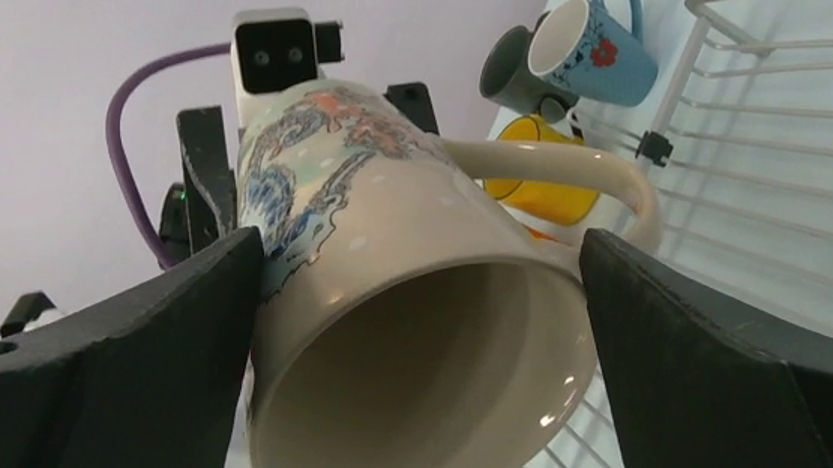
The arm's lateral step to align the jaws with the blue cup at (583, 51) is 13.5 cm right.
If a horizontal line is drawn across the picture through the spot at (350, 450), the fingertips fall above it.
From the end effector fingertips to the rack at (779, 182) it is 34.5 cm.
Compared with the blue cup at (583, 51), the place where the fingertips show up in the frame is lower.
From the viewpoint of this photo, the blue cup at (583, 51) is 50.8 cm away.
